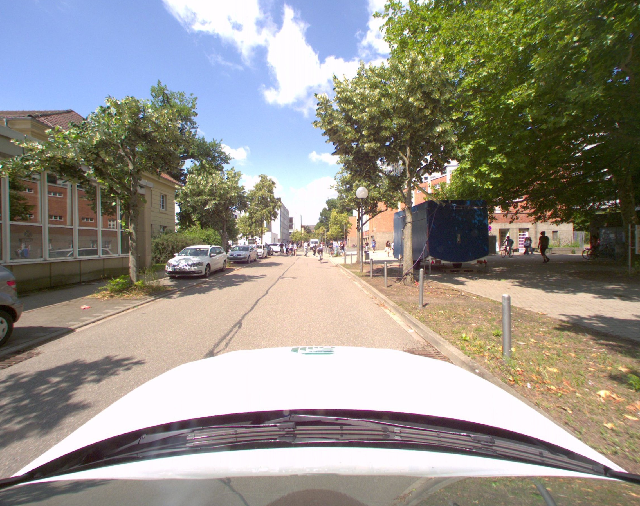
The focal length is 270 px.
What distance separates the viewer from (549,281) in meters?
8.63

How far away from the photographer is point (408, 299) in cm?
692

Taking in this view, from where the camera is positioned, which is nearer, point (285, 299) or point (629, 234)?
point (285, 299)

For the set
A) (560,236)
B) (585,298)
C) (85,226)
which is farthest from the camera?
(560,236)

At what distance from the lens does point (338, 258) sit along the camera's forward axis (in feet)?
91.3

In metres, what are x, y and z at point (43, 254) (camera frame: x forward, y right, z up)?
(8.90, -9.41, -0.05)

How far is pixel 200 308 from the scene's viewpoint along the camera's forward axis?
6.74 m

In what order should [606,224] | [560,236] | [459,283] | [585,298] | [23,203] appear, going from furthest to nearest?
[560,236] → [606,224] → [23,203] → [459,283] → [585,298]

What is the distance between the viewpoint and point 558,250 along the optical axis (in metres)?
27.6

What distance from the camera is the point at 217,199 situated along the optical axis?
51.7ft

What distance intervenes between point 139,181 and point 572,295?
12076mm

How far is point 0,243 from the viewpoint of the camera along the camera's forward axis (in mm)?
8381

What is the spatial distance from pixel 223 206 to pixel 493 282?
14781 mm

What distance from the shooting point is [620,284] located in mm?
7753

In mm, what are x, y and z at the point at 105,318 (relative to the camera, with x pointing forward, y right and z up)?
(5903, -4759, -1419)

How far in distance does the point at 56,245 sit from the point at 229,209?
881 centimetres

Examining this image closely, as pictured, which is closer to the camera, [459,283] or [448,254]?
[459,283]

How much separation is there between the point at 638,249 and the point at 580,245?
24229 millimetres

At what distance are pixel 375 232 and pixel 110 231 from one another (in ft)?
133

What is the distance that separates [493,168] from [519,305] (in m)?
4.10

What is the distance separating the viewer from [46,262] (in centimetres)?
880

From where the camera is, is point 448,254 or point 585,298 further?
point 448,254

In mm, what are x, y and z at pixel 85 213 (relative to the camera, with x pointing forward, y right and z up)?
(12589, -11318, 1888)
